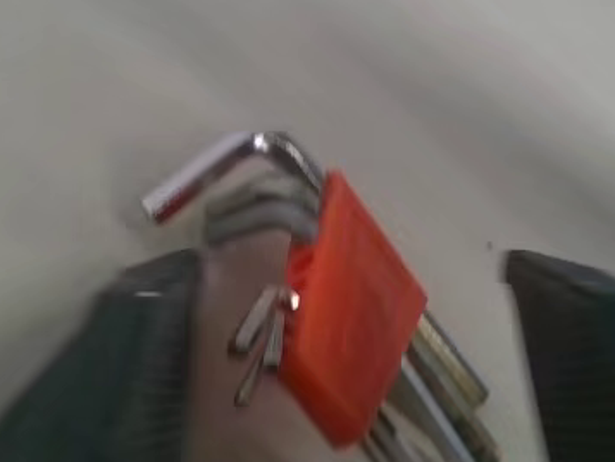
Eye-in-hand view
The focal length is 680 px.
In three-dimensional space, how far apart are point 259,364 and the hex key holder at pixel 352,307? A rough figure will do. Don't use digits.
Eighteen millimetres.
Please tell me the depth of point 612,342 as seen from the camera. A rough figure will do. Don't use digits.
Seventy-five millimetres.
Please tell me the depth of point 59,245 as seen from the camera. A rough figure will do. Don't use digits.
Ninety-five millimetres.
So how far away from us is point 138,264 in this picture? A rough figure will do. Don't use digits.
One hundred millimetres.
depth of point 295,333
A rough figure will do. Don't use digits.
Eighty-seven millimetres.
